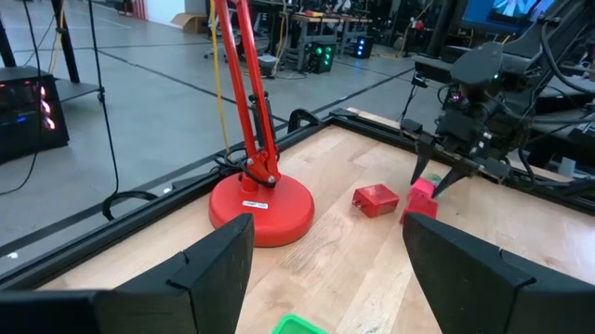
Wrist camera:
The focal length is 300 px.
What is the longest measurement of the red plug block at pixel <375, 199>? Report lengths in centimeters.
About 7.0 cm

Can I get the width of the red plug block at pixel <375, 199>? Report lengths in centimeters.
About 4.8 cm

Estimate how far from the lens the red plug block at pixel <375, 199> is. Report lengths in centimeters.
About 45.0 cm

